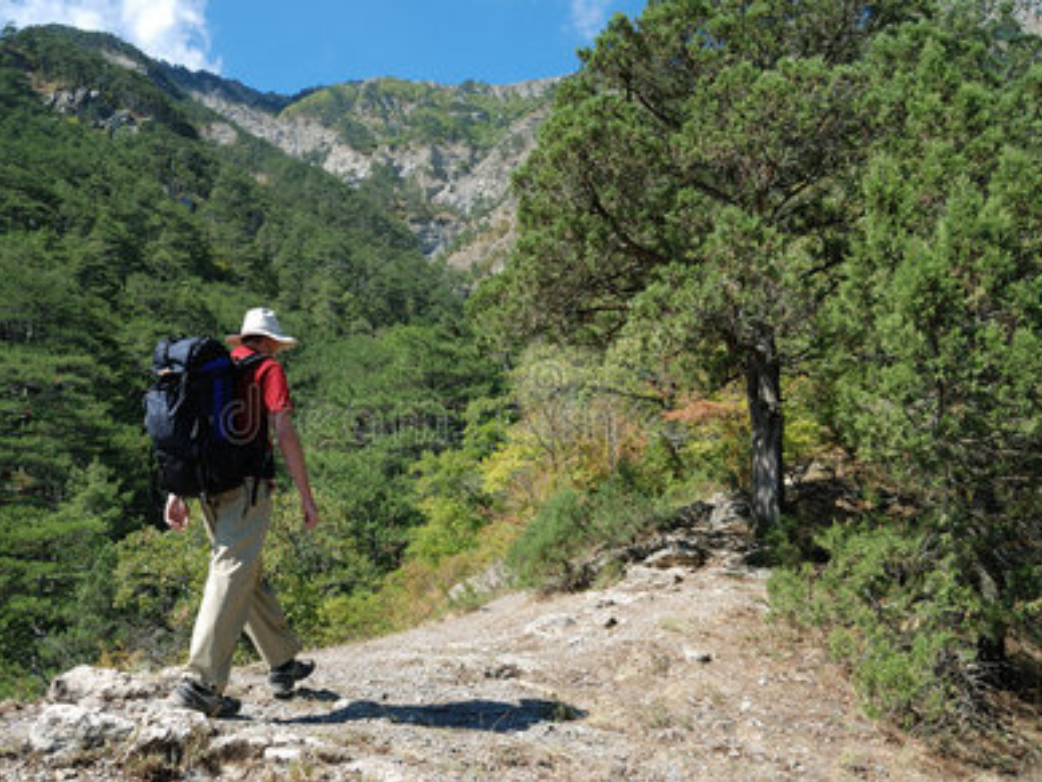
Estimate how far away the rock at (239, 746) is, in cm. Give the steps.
Opposite edges: (209, 745), (270, 745)
True size ≈ 23.3 cm
Size in pixels = 270 - 209 = 61 px
Focal length ≈ 630 px
Depth = focal length · true size / size in pixels = 630 · 23.3 / 61 = 240.6 cm
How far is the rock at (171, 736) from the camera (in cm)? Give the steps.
Opposite edges: (136, 725), (209, 747)
True size ≈ 28.8 cm
Size in pixels = √((209 - 136)² + (747 - 725)²) = 76 px
Depth = focal length · true size / size in pixels = 630 · 28.8 / 76 = 238.7 cm
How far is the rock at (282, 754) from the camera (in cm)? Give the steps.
Opposite edges: (263, 754), (301, 754)
True size ≈ 14.2 cm
Size in pixels = 301 - 263 = 38 px
Depth = focal length · true size / size in pixels = 630 · 14.2 / 38 = 235.4 cm
